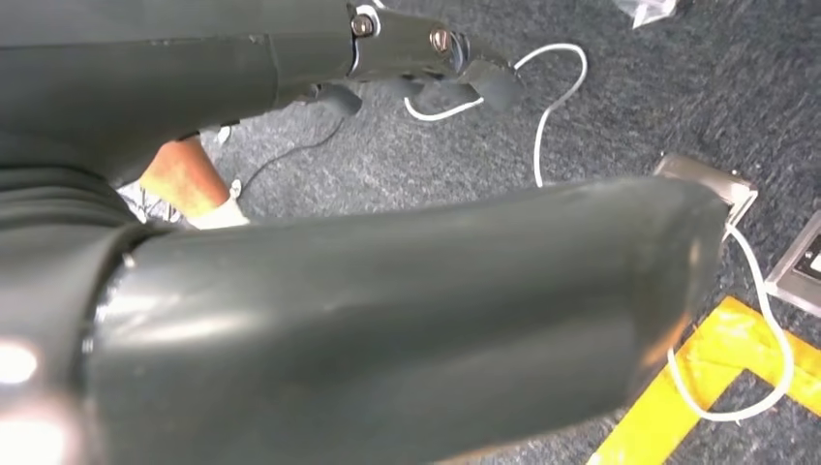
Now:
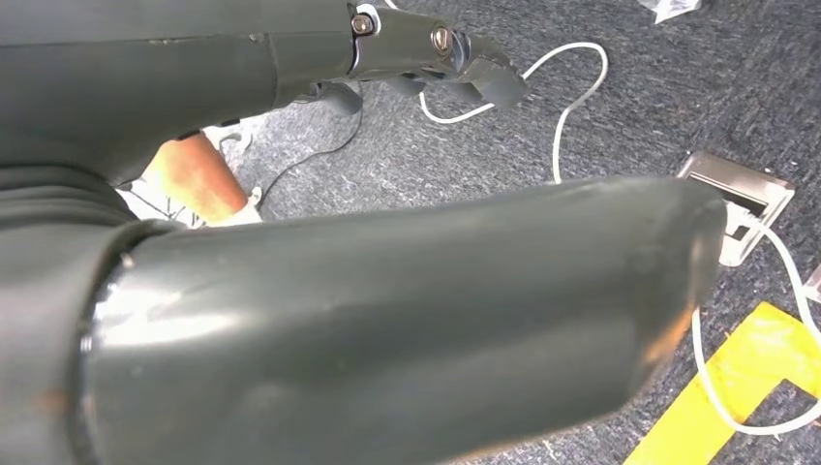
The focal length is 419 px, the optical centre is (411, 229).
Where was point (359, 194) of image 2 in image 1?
[341, 188]
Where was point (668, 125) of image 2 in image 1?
[643, 127]
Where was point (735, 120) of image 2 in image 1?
[705, 124]
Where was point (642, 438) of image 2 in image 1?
[615, 426]
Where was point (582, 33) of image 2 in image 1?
[563, 34]
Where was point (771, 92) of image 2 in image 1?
[738, 98]
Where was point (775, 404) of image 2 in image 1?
[737, 392]
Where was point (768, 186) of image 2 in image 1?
[734, 187]
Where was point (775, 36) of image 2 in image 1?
[743, 44]
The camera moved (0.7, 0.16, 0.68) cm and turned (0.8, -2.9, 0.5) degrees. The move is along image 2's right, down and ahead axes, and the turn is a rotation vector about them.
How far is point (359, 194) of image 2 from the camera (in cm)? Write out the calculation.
Same point in image 1: (341, 188)
Lens distortion: small
Corrected for the turn = (341, 188) rotated by (-0.8, 2.9, -0.5) degrees = (362, 195)
Shift in x = 362 - 359 = 3 px, too small to triangulate
Depth by eye ~ 84.4 cm
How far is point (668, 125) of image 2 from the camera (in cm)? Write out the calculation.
Same point in image 1: (643, 127)
Lens distortion: small
Corrected for the turn = (643, 127) rotated by (-0.8, 2.9, -0.5) degrees = (670, 128)
Shift in y = 128 - 125 = 3 px, too small to triangulate
Depth by eye ~ 54.1 cm
